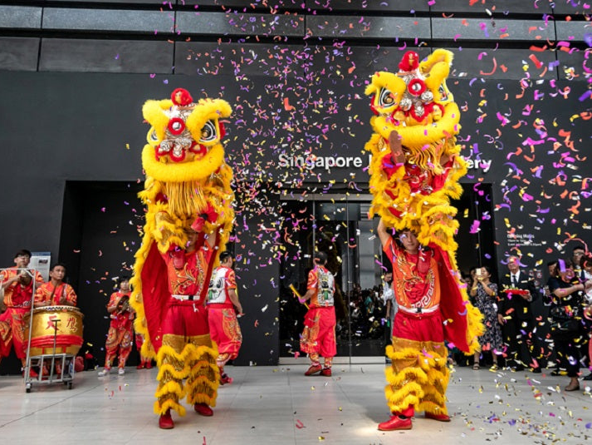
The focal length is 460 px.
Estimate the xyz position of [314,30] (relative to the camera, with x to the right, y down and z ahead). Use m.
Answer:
(0.32, -3.35, 7.96)

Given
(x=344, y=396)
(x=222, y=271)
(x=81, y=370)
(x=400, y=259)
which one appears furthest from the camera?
(x=81, y=370)

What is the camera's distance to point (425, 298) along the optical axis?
348 centimetres

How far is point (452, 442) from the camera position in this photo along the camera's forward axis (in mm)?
2919

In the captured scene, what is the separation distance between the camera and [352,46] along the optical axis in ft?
25.9

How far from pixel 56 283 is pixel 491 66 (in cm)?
776

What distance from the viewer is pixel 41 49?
7722mm

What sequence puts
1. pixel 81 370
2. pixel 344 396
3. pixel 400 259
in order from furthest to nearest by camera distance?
pixel 81 370 → pixel 344 396 → pixel 400 259

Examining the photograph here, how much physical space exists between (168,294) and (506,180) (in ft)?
19.1

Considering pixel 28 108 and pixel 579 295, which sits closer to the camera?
pixel 579 295

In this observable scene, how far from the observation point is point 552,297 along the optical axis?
18.3 ft

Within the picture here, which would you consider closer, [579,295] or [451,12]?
[579,295]

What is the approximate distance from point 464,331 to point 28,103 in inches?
289

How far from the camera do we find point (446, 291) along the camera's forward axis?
11.9 ft

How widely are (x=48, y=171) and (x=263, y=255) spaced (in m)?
3.63

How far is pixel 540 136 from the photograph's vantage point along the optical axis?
750cm

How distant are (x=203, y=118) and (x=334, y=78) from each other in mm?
4502

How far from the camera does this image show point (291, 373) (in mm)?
6637

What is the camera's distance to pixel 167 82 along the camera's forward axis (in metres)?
7.53

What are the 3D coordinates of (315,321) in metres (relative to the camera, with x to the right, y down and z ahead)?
(0.27, 1.38, 6.39)

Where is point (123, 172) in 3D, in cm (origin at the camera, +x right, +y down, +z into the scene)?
(-275, -79, 726)

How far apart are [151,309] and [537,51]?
7.87 metres

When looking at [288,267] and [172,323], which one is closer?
[172,323]
